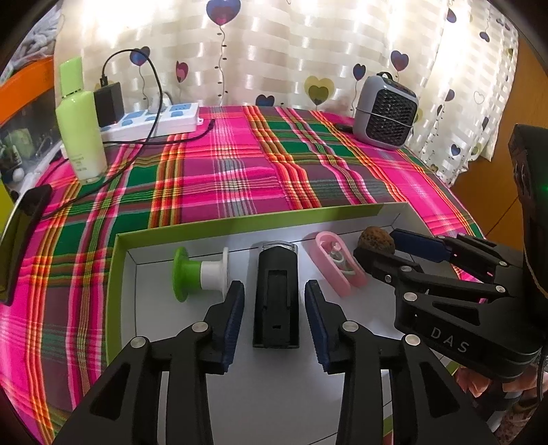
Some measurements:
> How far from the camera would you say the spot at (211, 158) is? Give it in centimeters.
22.3cm
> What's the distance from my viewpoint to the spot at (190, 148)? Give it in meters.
0.231m
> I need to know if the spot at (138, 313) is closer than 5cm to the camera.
no
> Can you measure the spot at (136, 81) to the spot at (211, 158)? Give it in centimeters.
31.5cm
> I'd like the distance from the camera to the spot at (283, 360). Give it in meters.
0.108m
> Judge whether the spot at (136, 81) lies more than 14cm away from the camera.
yes
